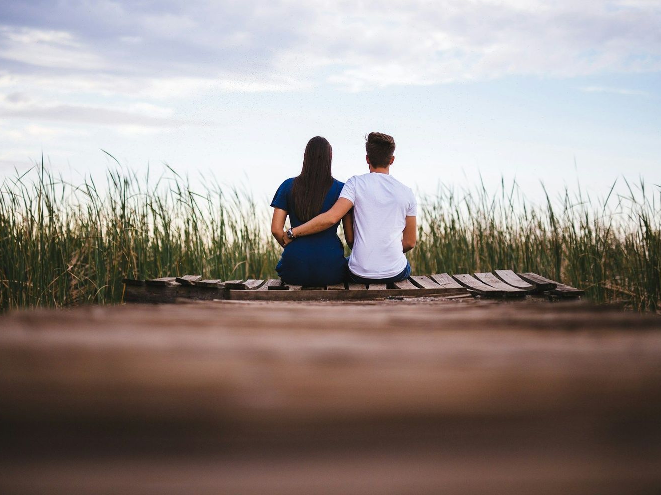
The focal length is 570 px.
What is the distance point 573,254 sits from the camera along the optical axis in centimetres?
490

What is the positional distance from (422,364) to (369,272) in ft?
10.3

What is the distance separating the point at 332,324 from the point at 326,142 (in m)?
2.93

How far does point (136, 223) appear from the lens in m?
4.67

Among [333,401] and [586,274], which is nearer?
[333,401]

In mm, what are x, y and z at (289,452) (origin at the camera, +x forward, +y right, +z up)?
(639, -47, -231)

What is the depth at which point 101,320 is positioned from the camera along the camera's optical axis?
39.7 inches

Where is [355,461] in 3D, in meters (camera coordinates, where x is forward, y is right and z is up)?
(0.64, 0.03, -0.24)

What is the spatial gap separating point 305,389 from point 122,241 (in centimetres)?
414

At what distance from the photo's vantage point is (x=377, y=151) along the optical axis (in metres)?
3.83

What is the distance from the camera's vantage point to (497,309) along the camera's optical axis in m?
1.64

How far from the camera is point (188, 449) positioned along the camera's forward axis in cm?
64

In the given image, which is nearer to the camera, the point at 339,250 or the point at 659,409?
the point at 659,409

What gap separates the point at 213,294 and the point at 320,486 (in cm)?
297

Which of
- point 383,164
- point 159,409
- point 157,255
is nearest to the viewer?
point 159,409

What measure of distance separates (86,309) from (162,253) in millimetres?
3739

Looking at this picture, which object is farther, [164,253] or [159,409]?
[164,253]

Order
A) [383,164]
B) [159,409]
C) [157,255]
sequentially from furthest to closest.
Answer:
[157,255]
[383,164]
[159,409]

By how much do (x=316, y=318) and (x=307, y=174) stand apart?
2.70 meters

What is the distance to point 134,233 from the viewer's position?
181 inches

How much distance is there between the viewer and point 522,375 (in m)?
0.70

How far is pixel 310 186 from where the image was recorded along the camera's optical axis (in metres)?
3.81

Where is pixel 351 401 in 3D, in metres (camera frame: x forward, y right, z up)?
(0.66, 0.03, -0.18)
